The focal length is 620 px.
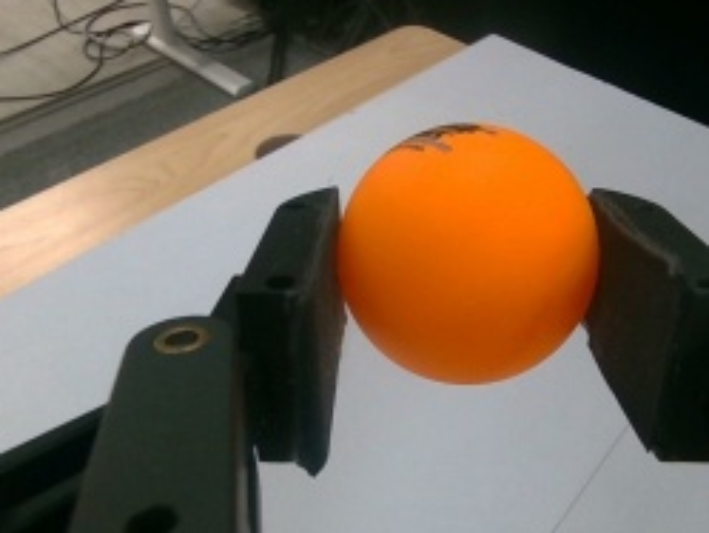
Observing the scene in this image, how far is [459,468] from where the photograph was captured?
0.280m

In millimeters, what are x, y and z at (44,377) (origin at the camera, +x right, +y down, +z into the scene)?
(-153, 55, 321)

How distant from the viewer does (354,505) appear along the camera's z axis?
10.58 inches

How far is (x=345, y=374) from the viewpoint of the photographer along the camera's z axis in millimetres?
319

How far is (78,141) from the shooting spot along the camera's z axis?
66.15 inches

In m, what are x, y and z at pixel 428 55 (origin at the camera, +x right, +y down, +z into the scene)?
(0.074, -0.206, 0.609)

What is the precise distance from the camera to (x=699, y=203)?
1.375 ft

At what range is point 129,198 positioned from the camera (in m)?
0.459

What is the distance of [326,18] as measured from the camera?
6.212ft

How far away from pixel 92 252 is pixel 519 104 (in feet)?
1.129

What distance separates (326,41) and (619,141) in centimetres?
167.2

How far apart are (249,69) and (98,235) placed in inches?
64.06

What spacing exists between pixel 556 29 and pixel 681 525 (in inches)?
50.36

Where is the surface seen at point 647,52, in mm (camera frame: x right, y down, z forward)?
(578, -422, 1176)

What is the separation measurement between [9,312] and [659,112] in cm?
49.5

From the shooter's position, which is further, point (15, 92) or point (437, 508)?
point (15, 92)

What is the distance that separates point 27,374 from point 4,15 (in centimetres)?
227.6

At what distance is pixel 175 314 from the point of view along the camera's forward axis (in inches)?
13.71

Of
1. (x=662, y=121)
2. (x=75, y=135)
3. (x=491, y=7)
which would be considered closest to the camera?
(x=662, y=121)

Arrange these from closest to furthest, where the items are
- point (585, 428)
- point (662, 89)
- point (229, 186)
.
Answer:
point (585, 428)
point (229, 186)
point (662, 89)

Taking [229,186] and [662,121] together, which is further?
[662,121]

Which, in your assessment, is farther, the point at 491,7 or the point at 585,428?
the point at 491,7

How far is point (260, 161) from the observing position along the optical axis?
0.454 m
